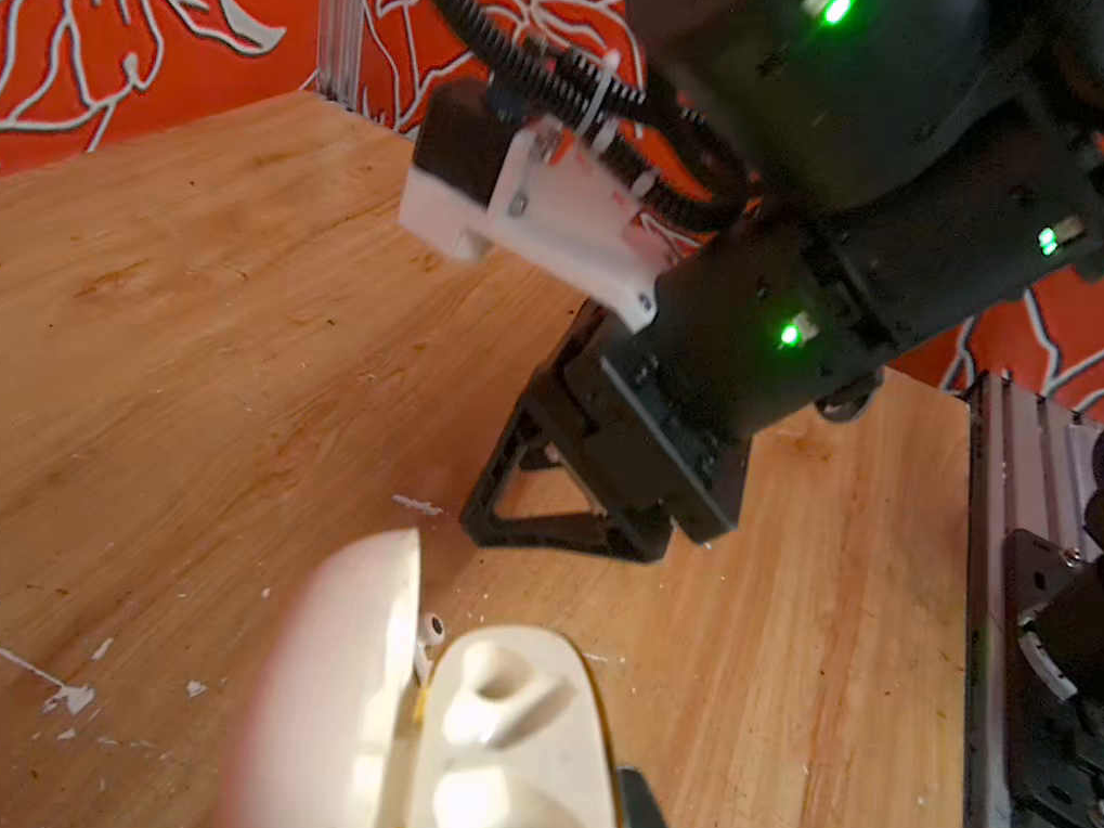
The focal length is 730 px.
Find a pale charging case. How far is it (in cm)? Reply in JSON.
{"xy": [454, 778], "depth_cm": 6.9}
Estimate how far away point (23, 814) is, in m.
0.256
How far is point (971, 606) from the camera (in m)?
0.433
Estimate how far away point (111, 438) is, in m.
0.385
